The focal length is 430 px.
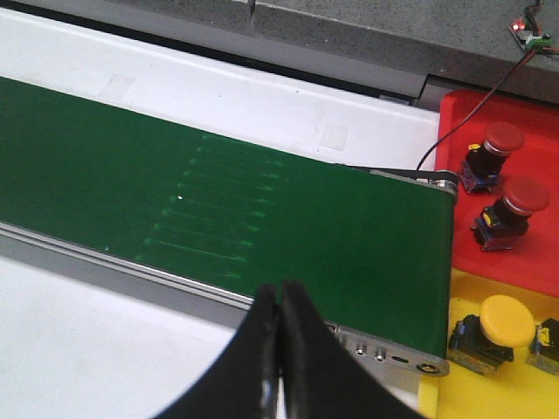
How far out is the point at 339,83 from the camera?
1.868ft

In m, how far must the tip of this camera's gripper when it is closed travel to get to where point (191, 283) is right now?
0.214

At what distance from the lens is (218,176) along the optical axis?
37.5 centimetres

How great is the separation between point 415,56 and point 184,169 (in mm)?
297

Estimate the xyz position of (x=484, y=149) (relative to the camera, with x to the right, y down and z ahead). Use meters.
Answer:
(0.206, -0.049, 0.429)

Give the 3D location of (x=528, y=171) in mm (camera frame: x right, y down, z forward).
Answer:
(287, -32, 494)

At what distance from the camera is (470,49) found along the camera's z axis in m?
0.472

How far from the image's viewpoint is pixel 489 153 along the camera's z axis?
42.6 centimetres

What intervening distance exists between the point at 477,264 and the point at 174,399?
27.8cm

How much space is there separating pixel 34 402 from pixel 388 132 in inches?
17.41

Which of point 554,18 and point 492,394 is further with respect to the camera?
point 554,18

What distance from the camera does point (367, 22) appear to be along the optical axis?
491mm

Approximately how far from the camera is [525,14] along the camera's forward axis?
0.492 meters

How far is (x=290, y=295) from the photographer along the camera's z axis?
0.339ft

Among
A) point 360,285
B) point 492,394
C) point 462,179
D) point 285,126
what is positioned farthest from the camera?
point 285,126

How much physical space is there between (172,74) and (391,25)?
0.279m

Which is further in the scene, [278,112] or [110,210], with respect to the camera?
[278,112]

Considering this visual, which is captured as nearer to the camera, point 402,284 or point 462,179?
point 402,284

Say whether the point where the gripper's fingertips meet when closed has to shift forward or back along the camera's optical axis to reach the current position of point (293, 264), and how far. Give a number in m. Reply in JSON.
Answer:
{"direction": "forward", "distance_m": 0.213}

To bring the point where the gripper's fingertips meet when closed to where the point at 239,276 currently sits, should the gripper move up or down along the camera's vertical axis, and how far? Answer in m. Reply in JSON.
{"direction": "down", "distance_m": 0.026}

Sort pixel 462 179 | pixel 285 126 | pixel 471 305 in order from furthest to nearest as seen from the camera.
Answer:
pixel 285 126
pixel 462 179
pixel 471 305

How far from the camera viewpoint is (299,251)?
0.337 m

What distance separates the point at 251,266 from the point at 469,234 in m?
0.239

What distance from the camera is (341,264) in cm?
33.3

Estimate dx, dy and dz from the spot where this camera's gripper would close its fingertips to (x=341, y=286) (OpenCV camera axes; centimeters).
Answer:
(4.5, 3.3, 20.5)

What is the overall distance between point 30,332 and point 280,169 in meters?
0.249

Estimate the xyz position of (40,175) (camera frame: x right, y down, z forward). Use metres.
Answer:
(-0.199, -0.020, 0.366)
